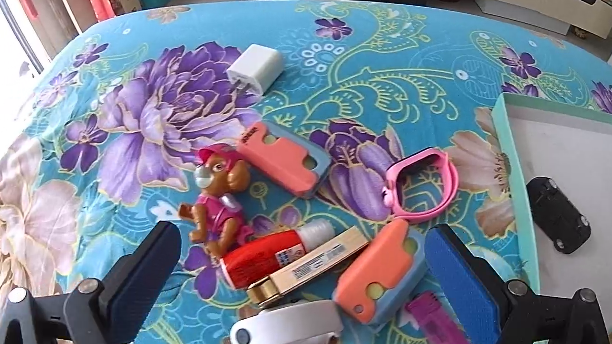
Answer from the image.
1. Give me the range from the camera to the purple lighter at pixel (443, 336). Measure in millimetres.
~134 millimetres
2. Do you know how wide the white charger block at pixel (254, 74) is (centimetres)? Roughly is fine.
~5 centimetres
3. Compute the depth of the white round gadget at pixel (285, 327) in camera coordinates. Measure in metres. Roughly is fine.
~0.12 metres
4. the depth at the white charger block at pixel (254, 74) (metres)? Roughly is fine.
~0.26 metres
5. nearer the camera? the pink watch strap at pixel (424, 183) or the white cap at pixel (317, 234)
the white cap
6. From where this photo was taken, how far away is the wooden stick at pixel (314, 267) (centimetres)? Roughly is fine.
~16 centimetres
